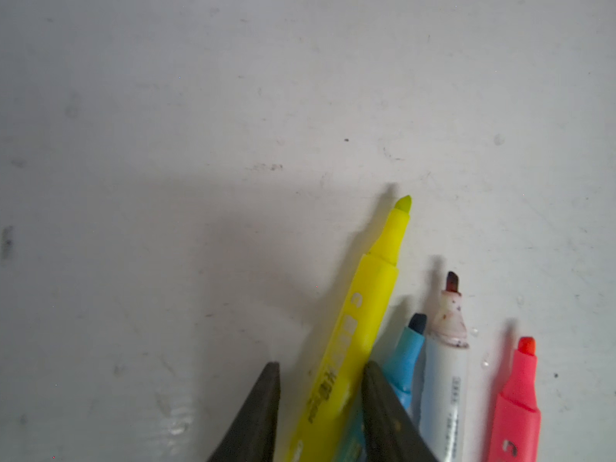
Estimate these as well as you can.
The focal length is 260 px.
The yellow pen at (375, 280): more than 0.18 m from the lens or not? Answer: No.
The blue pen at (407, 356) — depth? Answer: 0.097 m.
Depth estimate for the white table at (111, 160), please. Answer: 0.091 m.
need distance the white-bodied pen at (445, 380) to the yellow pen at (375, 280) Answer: 0.045 m.
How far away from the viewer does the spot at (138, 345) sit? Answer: 0.093 m.
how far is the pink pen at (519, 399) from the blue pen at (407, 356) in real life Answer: 0.055 m.
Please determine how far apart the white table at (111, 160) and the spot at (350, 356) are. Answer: 0.103 m.
